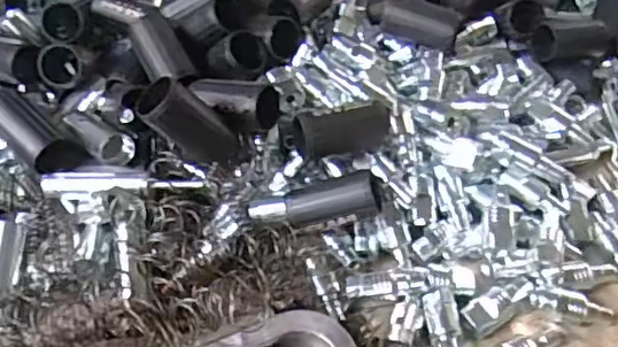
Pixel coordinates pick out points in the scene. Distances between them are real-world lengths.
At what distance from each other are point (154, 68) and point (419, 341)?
26.8cm

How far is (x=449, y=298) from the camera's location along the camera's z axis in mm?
432

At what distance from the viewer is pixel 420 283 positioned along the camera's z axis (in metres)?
0.433

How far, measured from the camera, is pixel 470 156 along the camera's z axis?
456 mm

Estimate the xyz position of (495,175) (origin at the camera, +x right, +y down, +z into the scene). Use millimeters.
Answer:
(138, 1, 479)

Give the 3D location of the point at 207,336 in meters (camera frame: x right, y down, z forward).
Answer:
(-0.063, 0.100, 0.399)

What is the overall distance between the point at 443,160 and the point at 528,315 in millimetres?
122

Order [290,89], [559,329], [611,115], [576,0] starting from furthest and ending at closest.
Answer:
1. [576,0]
2. [611,115]
3. [290,89]
4. [559,329]

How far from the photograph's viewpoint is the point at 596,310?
1.392ft

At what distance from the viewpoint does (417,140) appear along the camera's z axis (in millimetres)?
468

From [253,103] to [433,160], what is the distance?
0.460ft

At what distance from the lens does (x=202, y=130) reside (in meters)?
0.433

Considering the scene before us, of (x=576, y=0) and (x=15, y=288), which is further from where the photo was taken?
(x=576, y=0)

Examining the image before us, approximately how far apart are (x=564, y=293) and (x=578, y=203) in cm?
7.9

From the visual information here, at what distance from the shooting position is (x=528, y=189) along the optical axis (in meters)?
0.468

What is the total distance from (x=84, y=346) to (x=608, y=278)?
346 mm

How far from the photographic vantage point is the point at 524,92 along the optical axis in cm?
52.1

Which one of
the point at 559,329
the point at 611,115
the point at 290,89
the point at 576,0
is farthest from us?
the point at 576,0

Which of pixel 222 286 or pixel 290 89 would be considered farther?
pixel 290 89

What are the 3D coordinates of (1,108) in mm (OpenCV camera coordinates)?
(-212, -45, 448)

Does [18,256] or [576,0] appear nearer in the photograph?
[18,256]

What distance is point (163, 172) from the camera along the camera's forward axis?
0.463m

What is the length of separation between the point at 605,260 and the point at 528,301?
7.3 centimetres
